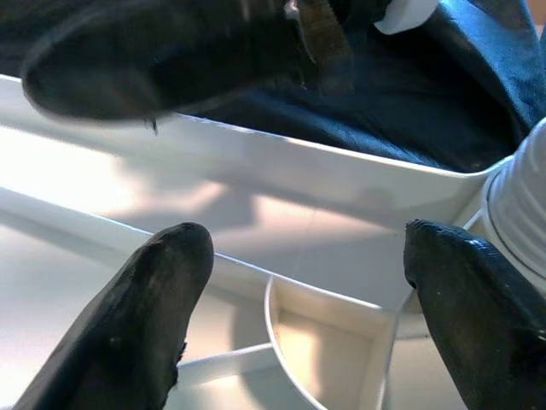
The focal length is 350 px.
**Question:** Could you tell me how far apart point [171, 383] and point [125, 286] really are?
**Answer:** The distance is about 0.030 m.

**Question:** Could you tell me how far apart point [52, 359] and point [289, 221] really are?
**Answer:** The distance is about 0.147 m.

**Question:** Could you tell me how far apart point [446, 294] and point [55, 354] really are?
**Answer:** The distance is about 0.080 m.

